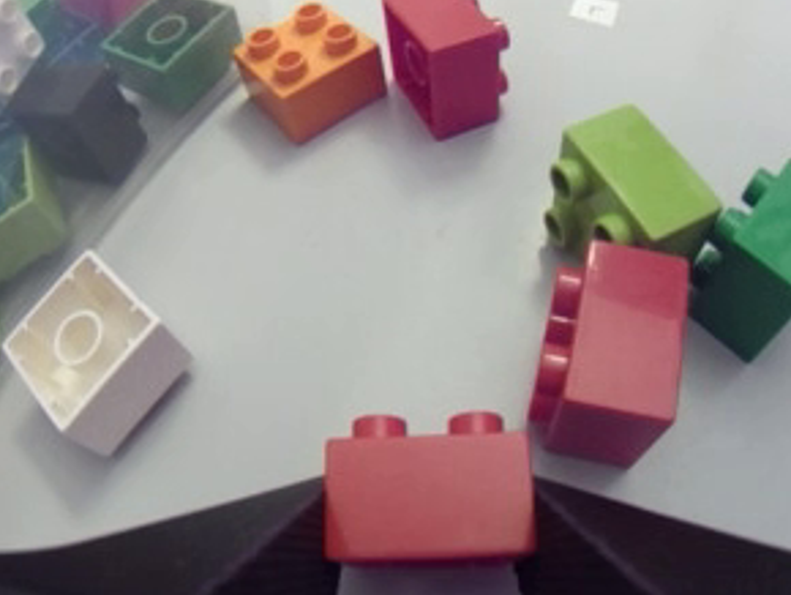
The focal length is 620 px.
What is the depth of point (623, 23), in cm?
18.1
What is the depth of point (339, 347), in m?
0.14
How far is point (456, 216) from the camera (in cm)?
15.0
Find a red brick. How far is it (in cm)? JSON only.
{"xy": [429, 487], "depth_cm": 9.0}
